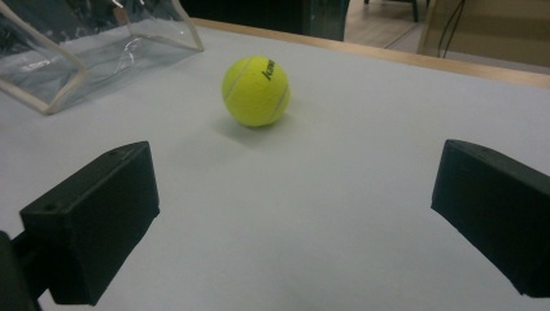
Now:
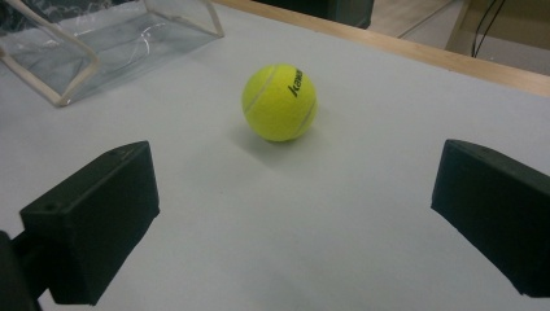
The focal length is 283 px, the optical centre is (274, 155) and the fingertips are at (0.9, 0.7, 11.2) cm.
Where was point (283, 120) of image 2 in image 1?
[260, 101]
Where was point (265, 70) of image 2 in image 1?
[241, 61]
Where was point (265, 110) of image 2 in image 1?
[242, 94]
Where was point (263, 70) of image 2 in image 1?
[239, 61]
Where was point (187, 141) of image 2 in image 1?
[173, 134]
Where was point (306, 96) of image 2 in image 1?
[279, 80]
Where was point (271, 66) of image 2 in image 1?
[246, 57]
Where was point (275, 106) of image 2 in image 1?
[251, 89]
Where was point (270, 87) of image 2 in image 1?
[246, 73]
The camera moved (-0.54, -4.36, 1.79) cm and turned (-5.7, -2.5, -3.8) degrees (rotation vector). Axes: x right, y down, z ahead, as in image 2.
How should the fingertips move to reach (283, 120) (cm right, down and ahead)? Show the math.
Same point in image 1: (260, 101)
Lens distortion: small
With the camera's turn undone = (260, 101) rotated by (5.7, 2.5, 3.8) degrees = (277, 71)
Disparity in y = 71 - 120 = -49 px
Pixels from centre = 71 - 155 = -84 px
Depth = (focal length * move down - pixels from centre * move ahead) / disparity = (283 * (-4.36) - (-84) * 1.79) / (-49) = (-1233.88 - (-150.36)) / (-49) = -1083.52 / (-49) = 22.1 cm
Right of the camera = (x - centre x) * depth / focal length = (283 - 274) * 22.1 / 283 = 0.7 cm
Down from the camera = (y - centre y) * depth / focal length = (120 - 155) * 22.1 / 283 = -2.7 cm
Offset = (right, down, depth) - fingertips = (0.7, -2.7, 22.1) - (0.9, 0.7, 11.2) = (-0.2, -3.4, 10.9) cm
If I closed now, would that point be between the fingertips? no
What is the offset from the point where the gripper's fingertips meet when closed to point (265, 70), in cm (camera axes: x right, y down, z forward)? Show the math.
Same point in image 1: (241, 61)
Lens distortion: small
With the camera's turn undone = (241, 61) rotated by (5.7, 2.5, 3.8) degrees = (260, 27)
Disparity in y = 27 - 70 = -43 px
Pixels from centre = 27 - 155 = -128 px
Depth = (focal length * move down - pixels from centre * move ahead) / disparity = (283 * (-4.36) - (-128) * 1.79) / (-43) = (-1233.88 - (-229.12)) / (-43) = -1004.76 / (-43) = 23.4 cm
Right of the camera = (x - centre x) * depth / focal length = (265 - 274) * 23.4 / 283 = -0.7 cm
Down from the camera = (y - centre y) * depth / focal length = (70 - 155) * 23.4 / 283 = -7.0 cm
Offset = (right, down, depth) - fingertips = (-0.7, -7.0, 23.4) - (0.9, 0.7, 11.2) = (-1.6, -7.7, 12.2) cm
If I closed now, would that point be between the fingertips? no
